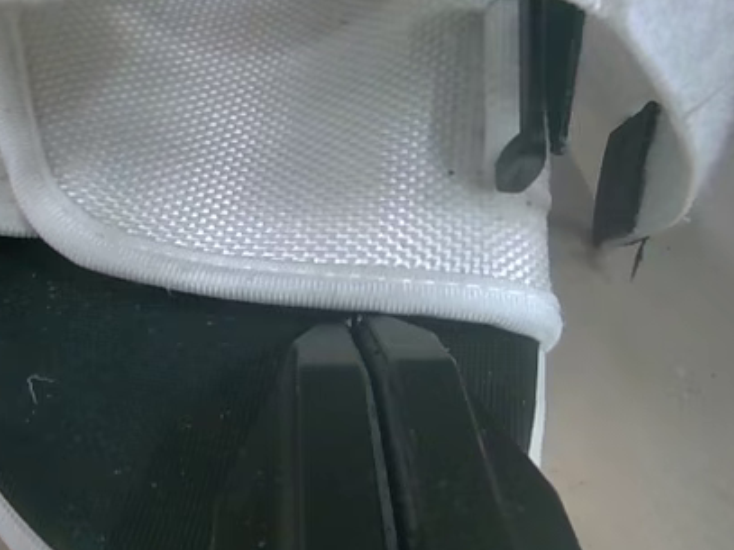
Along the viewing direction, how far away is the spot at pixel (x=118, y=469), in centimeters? 9.3 cm
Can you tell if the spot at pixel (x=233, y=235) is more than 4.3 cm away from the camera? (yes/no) Yes
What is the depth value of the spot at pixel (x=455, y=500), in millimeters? 59 mm
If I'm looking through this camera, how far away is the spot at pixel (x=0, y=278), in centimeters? 10.5 cm
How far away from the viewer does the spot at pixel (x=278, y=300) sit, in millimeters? 104 mm
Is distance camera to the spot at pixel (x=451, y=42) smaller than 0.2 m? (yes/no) Yes
